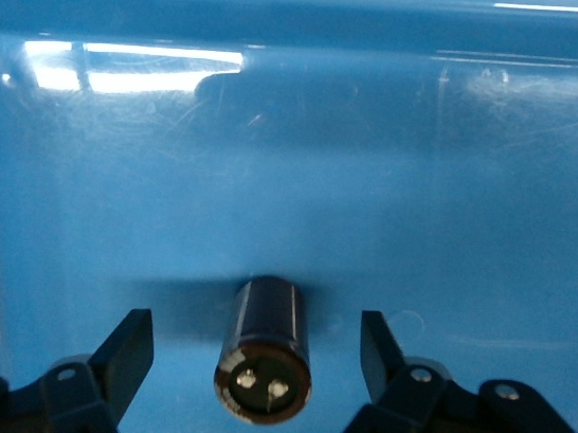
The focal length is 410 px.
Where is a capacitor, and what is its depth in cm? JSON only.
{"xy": [266, 343], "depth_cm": 11.9}
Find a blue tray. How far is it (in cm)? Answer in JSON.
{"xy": [258, 84], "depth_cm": 14.8}
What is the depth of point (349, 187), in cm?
15.6
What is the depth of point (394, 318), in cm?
16.8
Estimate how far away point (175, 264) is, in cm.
16.3
